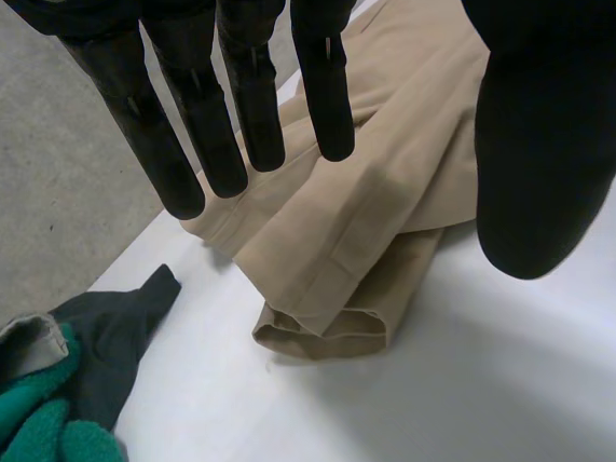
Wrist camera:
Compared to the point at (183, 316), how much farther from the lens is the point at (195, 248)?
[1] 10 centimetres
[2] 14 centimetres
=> 1
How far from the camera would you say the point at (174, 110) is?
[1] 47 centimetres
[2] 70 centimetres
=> 2
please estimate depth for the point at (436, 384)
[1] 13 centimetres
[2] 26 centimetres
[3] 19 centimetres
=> 3
